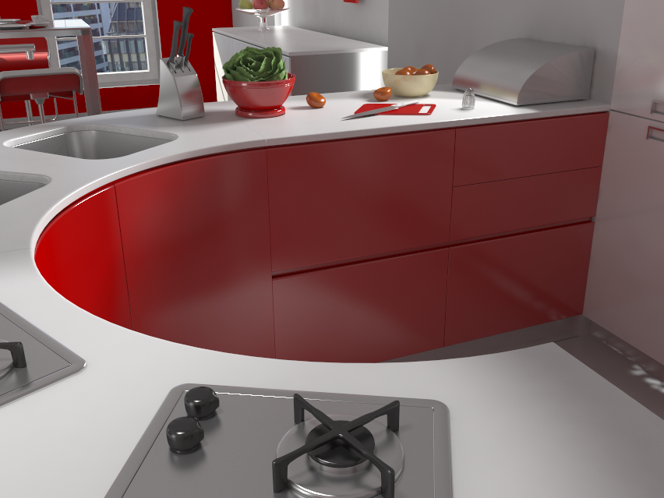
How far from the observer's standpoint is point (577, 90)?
91.6 inches

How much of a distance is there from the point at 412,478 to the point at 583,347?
82.8 inches

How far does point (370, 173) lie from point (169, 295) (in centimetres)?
67

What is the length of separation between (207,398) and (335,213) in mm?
1358

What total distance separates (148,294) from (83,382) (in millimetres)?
995

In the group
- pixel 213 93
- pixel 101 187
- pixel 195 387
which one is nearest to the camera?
pixel 195 387

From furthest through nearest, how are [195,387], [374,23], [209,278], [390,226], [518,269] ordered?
[374,23] > [518,269] > [390,226] > [209,278] > [195,387]

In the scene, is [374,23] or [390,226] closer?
[390,226]

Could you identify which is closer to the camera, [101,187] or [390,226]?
[101,187]

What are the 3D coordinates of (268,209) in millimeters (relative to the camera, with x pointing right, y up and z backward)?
(-179, 112, -1943)

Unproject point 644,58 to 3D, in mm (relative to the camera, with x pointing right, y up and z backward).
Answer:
(973, 594, -2126)

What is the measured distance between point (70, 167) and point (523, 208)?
4.68 feet

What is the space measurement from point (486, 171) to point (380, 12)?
2299mm

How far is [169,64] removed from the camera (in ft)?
6.79

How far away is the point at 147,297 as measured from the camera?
5.77 ft

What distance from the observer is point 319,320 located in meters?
2.14

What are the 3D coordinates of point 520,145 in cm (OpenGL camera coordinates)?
(60, 33, -220)

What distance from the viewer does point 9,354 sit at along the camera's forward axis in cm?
81

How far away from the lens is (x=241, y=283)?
198 centimetres

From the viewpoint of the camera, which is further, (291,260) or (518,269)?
(518,269)

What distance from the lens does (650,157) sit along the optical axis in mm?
2171

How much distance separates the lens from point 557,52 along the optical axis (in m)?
2.29

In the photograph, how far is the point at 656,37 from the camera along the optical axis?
207cm
